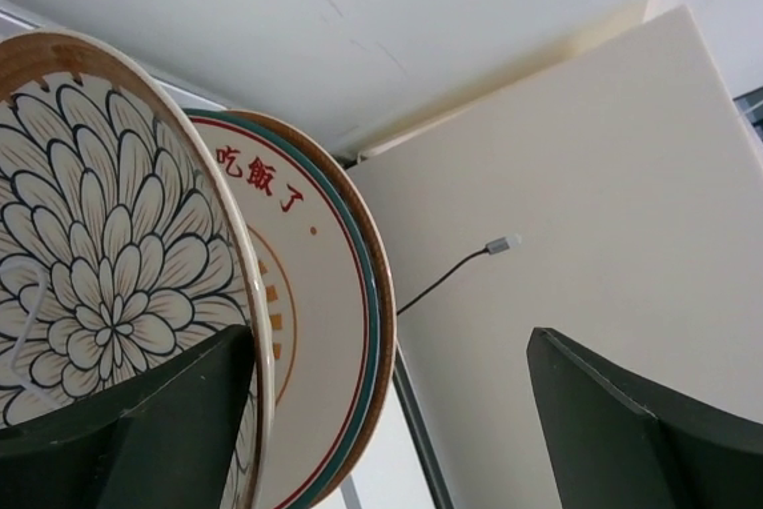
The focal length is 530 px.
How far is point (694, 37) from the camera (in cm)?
73.1
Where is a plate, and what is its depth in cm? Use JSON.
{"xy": [308, 239], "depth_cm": 22.8}
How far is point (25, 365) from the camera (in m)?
0.193
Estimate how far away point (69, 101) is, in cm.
17.6
